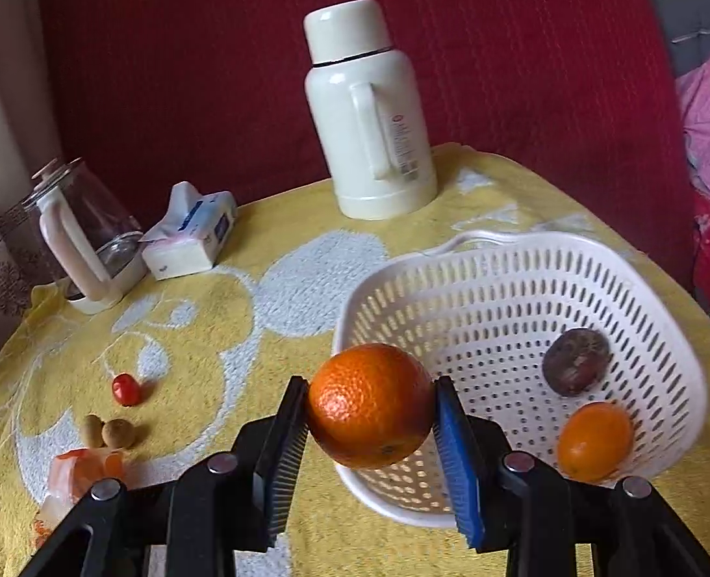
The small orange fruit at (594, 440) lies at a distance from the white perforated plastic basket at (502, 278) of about 11.8 cm.
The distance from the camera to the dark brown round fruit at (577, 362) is 19.4 cm.
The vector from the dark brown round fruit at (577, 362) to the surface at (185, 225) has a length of 44.8 cm.
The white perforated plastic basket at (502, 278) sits 24.0 cm from the camera.
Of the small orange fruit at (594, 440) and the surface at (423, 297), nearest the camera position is the small orange fruit at (594, 440).
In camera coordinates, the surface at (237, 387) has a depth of 29.5 cm.
